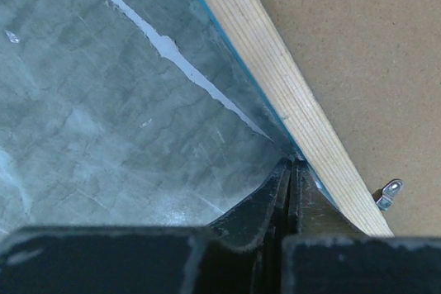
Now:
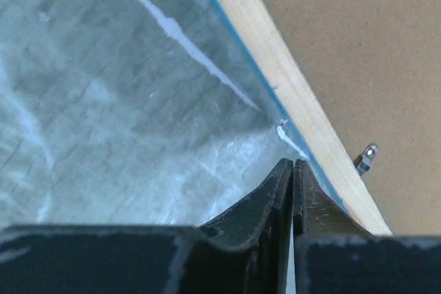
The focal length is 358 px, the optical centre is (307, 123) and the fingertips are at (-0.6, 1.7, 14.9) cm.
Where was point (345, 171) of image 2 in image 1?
[364, 208]
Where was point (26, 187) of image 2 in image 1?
[0, 231]
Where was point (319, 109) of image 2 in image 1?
[335, 141]
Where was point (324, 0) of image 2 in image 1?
[346, 17]
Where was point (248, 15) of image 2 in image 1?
[254, 33]
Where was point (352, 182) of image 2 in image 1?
[371, 219]
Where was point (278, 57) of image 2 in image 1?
[289, 83]
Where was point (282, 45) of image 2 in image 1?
[293, 70]
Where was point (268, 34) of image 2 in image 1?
[277, 56]
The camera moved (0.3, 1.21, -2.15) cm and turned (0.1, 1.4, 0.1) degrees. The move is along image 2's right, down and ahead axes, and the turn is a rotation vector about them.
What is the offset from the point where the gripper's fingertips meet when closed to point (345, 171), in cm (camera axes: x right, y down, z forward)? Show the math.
Same point in image 1: (364, 208)
Lens distortion: small
Without the rotation = (364, 208) rotated by (-0.1, -1.4, -0.1) degrees = (355, 208)
Shift in y = 208 - 171 = 37 px
Pixels from centre = 208 - 123 = 85 px
Depth = (focal length · move down - pixels from centre · move ahead) / shift = (358 · 1.21 - 85 · (-2.15)) / 37 = (433.18 - (-182.75)) / 37 = 615.93 / 37 = 16.6 cm
Right of the camera = (x - centre x) · depth / focal length = (345 - 307) · 16.6 / 358 = 1.8 cm
Down from the camera = (y - centre y) · depth / focal length = (171 - 123) · 16.6 / 358 = 2.2 cm
From the fingertips = (right, down, depth) - fingertips = (1.8, 2.2, 16.6) - (-0.6, 1.7, 14.9) = (2.4, 0.5, 1.7) cm
Between the fingers? maybe
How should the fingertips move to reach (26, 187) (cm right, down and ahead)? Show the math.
Same point in image 1: (0, 231)
Lens distortion: small
Without the rotation = (0, 231) rotated by (-0.1, -1.4, -0.1) degrees = (-15, 235)
Shift in y = 235 - 187 = 48 px
Pixels from centre = 235 - 123 = 112 px
Depth = (focal length · move down - pixels from centre · move ahead) / shift = (358 · 1.21 - 112 · (-2.15)) / 48 = (433.18 - (-240.8)) / 48 = 673.98 / 48 = 14.0 cm
Right of the camera ≈ -11.2 cm
Down from the camera ≈ 2.5 cm
From the fingertips = (right, down, depth) - fingertips = (-11.2, 2.5, 14.0) - (-0.6, 1.7, 14.9) = (-10.6, 0.8, -0.9) cm
Between the fingers? no
